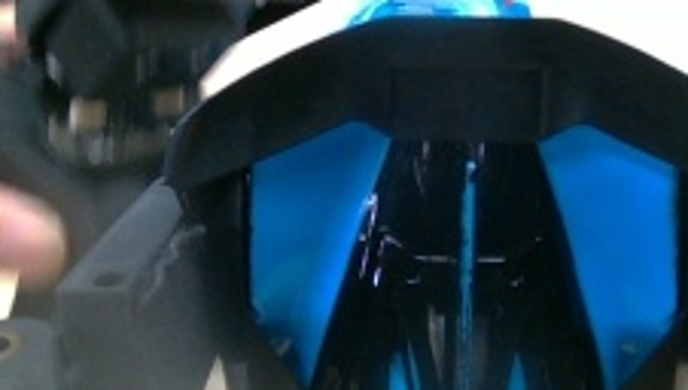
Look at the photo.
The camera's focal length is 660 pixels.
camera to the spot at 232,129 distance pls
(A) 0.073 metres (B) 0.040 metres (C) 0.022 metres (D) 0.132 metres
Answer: A
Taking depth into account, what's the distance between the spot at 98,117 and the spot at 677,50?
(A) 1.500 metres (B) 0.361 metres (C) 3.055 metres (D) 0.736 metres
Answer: B
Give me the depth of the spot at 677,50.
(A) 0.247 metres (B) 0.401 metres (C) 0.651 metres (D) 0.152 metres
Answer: B
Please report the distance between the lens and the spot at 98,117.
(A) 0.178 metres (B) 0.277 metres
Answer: A
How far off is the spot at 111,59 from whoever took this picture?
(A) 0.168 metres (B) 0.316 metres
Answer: A
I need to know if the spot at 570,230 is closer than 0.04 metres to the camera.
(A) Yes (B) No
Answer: B
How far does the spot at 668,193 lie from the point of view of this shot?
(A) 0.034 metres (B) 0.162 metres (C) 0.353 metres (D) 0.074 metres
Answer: D
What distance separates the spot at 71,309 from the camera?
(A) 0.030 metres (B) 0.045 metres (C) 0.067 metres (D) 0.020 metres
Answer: C
